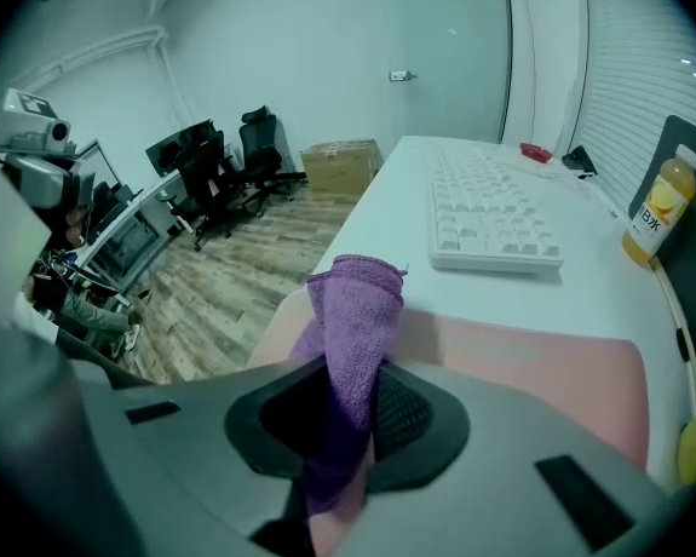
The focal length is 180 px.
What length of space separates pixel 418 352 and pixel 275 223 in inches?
71.73

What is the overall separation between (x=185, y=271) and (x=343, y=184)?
5.984ft

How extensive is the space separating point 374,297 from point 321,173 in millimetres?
1919

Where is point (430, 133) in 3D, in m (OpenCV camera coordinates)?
(0.707, -1.236, 1.222)

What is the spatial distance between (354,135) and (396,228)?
1.929m

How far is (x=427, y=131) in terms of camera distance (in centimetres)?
121.6

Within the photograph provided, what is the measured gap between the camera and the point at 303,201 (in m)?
1.837

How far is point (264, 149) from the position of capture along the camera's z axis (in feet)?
5.060

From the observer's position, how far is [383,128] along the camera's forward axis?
4.598 ft

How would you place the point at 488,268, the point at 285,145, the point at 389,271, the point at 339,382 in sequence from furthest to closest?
the point at 285,145
the point at 488,268
the point at 389,271
the point at 339,382

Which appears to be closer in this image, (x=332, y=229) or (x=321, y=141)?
(x=332, y=229)

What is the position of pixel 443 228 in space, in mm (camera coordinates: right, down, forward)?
(94, -49, 163)

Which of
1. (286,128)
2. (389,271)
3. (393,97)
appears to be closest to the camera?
(389,271)

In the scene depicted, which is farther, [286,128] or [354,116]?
[286,128]

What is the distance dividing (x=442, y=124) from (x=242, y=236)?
6.832 feet

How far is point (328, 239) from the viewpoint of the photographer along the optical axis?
1.404m

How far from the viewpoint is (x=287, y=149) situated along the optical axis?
1927mm

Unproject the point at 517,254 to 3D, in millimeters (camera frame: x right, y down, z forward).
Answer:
(152, -19, 127)

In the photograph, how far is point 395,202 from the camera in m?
0.247

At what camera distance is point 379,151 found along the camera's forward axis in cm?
160.1

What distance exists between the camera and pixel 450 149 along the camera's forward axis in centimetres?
29.2

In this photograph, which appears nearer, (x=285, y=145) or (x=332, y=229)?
(x=332, y=229)

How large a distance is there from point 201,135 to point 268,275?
1.373 metres
